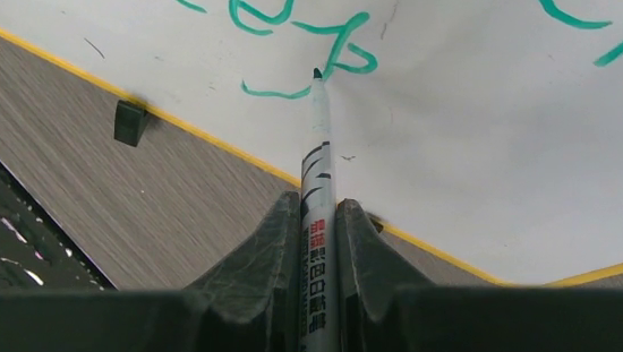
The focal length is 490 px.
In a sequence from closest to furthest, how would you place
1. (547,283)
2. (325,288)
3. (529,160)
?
(325,288) → (529,160) → (547,283)

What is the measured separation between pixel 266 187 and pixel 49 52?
0.457 feet

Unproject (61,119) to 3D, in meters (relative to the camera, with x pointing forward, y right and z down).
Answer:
(0.295, -0.149, -0.034)

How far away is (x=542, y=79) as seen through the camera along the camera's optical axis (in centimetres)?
15.0

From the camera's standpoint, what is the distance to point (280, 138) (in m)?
0.24

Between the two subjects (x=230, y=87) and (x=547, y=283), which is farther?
(x=547, y=283)

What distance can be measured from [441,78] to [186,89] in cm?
12.6

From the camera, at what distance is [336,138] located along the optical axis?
22.4 cm

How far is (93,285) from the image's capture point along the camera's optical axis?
0.33 m

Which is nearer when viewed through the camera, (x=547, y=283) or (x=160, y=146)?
(x=547, y=283)

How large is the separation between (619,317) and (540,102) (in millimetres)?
140

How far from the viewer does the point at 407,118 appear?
19.3 cm

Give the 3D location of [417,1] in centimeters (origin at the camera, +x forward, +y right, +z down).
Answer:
(14.3, 3.2, -5.2)

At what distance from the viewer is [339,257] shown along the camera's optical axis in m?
0.12

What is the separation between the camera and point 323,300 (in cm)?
10.8

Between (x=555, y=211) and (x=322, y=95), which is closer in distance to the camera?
(x=322, y=95)

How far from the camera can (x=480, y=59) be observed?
0.15 meters

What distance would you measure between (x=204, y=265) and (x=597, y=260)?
224 millimetres

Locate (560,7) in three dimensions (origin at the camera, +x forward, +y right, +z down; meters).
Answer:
(0.127, 0.067, -0.046)

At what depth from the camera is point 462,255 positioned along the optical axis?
277 millimetres

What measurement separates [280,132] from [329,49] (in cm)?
7.0

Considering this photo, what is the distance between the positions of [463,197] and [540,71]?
0.293 ft

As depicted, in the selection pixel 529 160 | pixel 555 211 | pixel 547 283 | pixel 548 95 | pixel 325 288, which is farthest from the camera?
pixel 547 283
